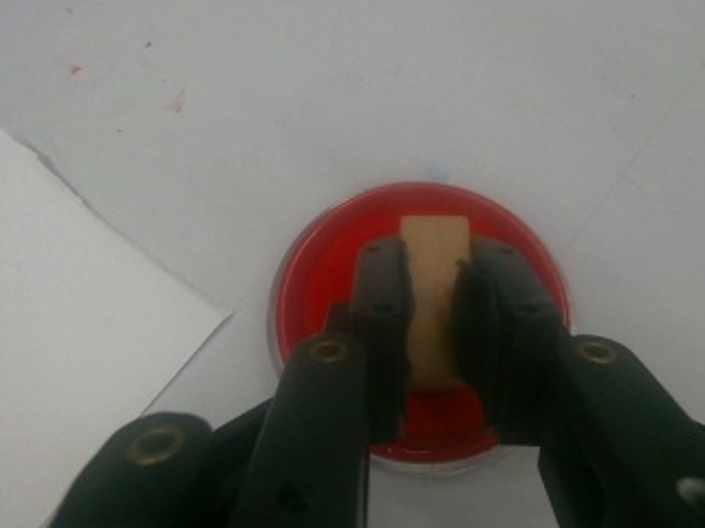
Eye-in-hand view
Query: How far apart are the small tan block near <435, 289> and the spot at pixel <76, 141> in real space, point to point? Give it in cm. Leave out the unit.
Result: 14
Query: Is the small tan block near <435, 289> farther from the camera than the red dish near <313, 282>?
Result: Nope.
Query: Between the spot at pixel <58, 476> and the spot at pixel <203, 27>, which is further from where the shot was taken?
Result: spot at pixel <203, 27>
